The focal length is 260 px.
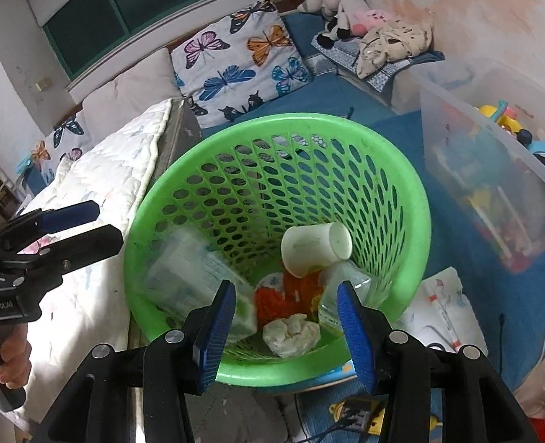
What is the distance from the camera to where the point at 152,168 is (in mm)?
336

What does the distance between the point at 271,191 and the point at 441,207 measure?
0.375 metres

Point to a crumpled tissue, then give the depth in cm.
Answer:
(292, 335), 26.1 cm

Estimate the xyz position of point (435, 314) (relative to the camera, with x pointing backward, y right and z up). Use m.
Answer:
(-0.352, 0.272, -0.157)

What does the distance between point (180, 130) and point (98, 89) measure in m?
1.102

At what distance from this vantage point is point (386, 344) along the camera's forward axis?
0.230 ft

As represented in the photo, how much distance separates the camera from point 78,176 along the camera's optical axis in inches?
18.77

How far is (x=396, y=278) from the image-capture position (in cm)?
14.7

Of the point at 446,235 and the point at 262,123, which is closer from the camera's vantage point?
the point at 262,123

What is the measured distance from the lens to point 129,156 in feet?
1.315

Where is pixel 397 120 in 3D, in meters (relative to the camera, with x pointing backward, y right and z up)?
(-0.694, 0.387, 0.318)

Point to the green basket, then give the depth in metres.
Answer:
(183, 177), 0.281 metres

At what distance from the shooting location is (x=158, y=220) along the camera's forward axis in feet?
0.844

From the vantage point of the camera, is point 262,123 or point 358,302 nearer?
point 358,302

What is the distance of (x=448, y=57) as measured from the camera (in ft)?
1.837

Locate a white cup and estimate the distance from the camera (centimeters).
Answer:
[315,246], 33.6 centimeters

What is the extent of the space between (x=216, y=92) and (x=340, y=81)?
559 millimetres

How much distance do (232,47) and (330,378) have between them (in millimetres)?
1202

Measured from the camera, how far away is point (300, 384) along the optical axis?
12.40 inches
